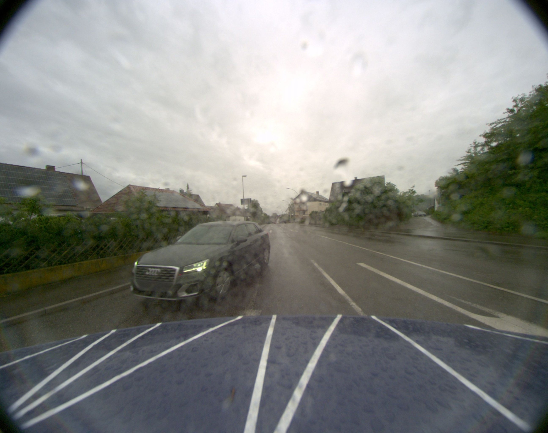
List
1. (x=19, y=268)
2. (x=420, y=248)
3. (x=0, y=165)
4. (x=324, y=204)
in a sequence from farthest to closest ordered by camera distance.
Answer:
1. (x=324, y=204)
2. (x=0, y=165)
3. (x=420, y=248)
4. (x=19, y=268)

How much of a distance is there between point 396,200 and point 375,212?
229cm

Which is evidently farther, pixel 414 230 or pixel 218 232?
pixel 414 230

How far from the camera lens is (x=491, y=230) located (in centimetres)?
1159

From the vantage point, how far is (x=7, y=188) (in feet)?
60.6

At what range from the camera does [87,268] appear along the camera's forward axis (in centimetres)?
569

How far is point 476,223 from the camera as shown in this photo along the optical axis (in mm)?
12703

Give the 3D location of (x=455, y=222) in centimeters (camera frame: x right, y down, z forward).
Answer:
(1434, 34, 1530)

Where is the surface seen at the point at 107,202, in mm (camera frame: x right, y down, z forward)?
(-15422, -1472, 17749)

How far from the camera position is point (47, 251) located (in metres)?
5.22

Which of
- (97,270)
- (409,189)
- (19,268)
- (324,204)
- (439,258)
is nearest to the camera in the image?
(19,268)

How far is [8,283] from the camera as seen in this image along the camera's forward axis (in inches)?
173

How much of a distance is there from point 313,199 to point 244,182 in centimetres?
4381

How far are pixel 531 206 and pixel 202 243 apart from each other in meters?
16.1

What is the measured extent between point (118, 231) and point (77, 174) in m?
27.5

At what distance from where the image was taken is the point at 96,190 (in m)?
25.1

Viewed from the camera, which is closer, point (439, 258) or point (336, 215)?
point (439, 258)

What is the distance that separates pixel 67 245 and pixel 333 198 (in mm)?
38508

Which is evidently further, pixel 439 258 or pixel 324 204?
pixel 324 204

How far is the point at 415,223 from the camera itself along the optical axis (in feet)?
68.5

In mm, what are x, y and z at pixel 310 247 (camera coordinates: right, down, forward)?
(1981, 1575, 10720)

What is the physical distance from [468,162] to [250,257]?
23.0 metres

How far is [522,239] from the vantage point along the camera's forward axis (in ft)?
32.3
